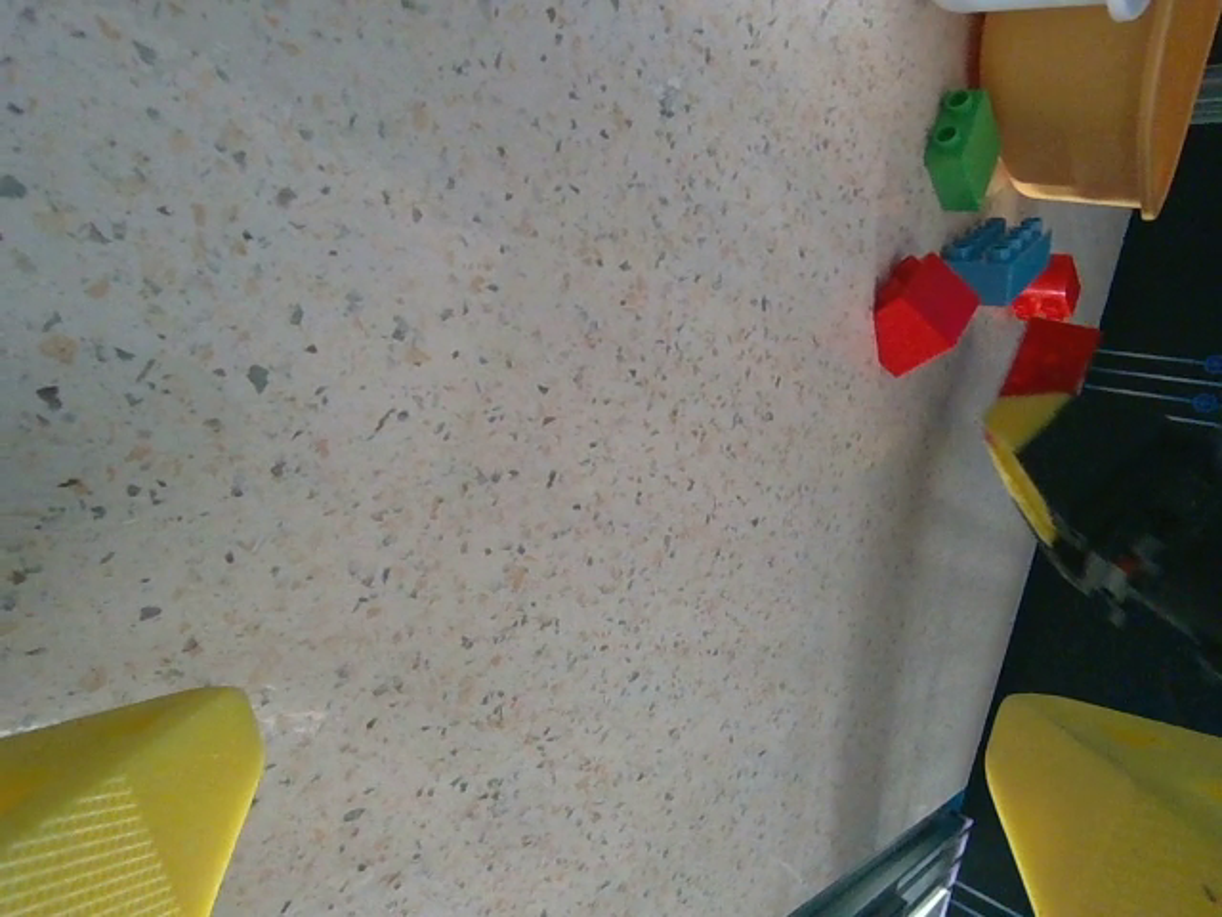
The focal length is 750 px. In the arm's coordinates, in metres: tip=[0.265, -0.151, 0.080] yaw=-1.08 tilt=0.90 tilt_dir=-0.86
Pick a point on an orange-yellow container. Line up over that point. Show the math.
Orange-yellow container: at (1098, 96)
Where the gripper would land: (329, 573)
Offset right in the image ≈ 0.295 m
Offset up in the image ≈ 0.108 m
Image right, in the arm's axes = (cos(yaw), sin(yaw)) = (cos(-1.08), sin(-1.08)) = (0.471, -0.882)
Image up, in the arm's axes = (-sin(yaw), cos(yaw)) = (0.882, 0.471)
Move = offset right × image right + offset up × image up = 0.295 × (0.471, -0.882) + 0.108 × (0.882, 0.471) = (0.234, -0.209) m
Target = tip + move = (0.265, -0.151) + (0.234, -0.209) = (0.499, -0.360) m
Length of the move = √(0.234² + (-0.209)²) = 0.314 m
Lined up before the move (within 0.02 m)? 0.314 ≥ 0.02, so no
